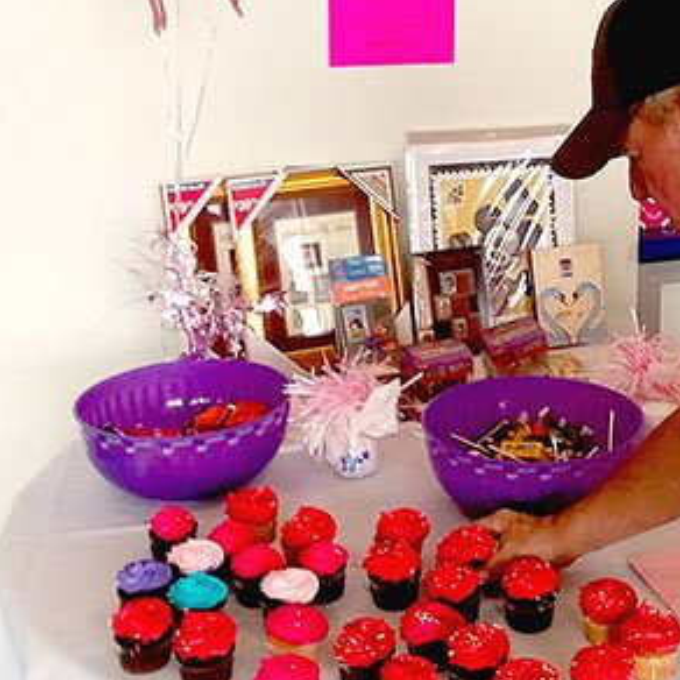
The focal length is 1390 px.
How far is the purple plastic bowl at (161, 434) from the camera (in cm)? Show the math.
Edge pixels: (75, 421), (288, 421)
True size ≈ 27.1 cm
Size in pixels = 288 - 75 = 213 px
Depth = focal length × true size / size in pixels = 1390 × 27.1 / 213 = 176.8 cm
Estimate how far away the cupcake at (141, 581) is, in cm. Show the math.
Edge pixels: (115, 578), (174, 578)
True size ≈ 6.1 cm
Size in pixels = 174 - 115 = 59 px
Depth = focal length × true size / size in pixels = 1390 × 6.1 / 59 = 143.7 cm
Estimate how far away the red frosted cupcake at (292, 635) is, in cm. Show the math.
Edge pixels: (264, 630), (329, 630)
True size ≈ 6.4 cm
Size in pixels = 329 - 264 = 65 px
Depth = focal length × true size / size in pixels = 1390 × 6.4 / 65 = 136.9 cm
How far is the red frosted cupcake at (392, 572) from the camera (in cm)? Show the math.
Edge pixels: (392, 540), (392, 612)
True size ≈ 7.7 cm
Size in pixels = 612 - 540 = 72 px
Depth = focal length × true size / size in pixels = 1390 × 7.7 / 72 = 148.7 cm
